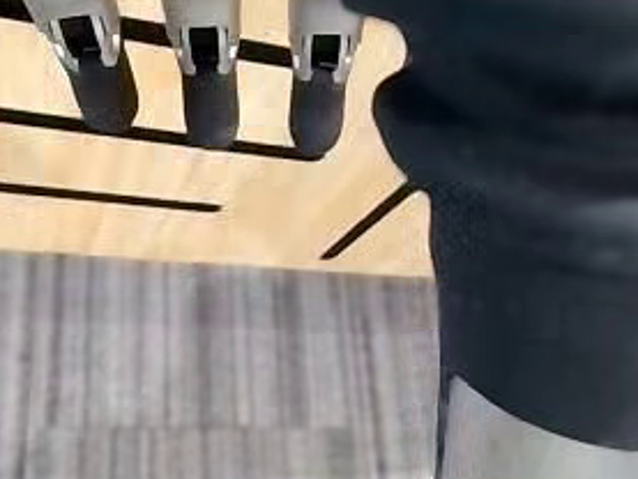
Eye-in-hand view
Camera distance of the surface at (139, 183), in millimeters? Answer in a sentence. Looking through the camera, the surface at (139, 183) is about 482 mm away.
Check if the surface at (365, 438) is closer to camera than the surface at (572, 381). True or false? false
From where this photo was taken, how far away is the surface at (461, 107), in millimeters? Answer in a sentence. In this image, the depth of the surface at (461, 107) is roughly 66 mm.
How far from the surface at (139, 183) is the surface at (461, 107), in millimeters? Answer in a sentence. Between the surface at (461, 107) and the surface at (139, 183), the distance is 439 mm.
Please verify whether the lens is less than 60 mm from the surface at (461, 229). True or false? false
which is nearer, the surface at (378, 107) or the surface at (374, 210)
Answer in a sentence. In the comparison between the surface at (378, 107) and the surface at (374, 210), the closer to the camera is the surface at (378, 107).
Next, the distance between the surface at (572, 381) and the surface at (374, 210). Answer in millimeters. Answer in a sentence. The 3D distance between the surface at (572, 381) and the surface at (374, 210) comes to 510 mm.
Q: distance between the surface at (378, 107) and the surface at (365, 438), in millimeters? Answer in a sentence. The distance of the surface at (378, 107) from the surface at (365, 438) is about 657 mm.
